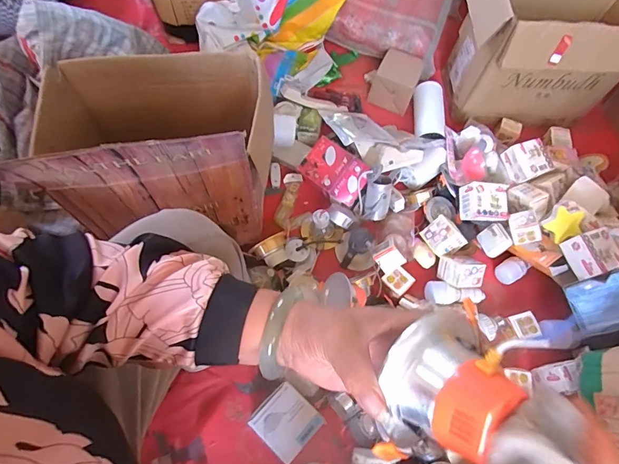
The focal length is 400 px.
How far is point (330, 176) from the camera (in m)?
0.91
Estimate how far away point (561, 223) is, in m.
0.81
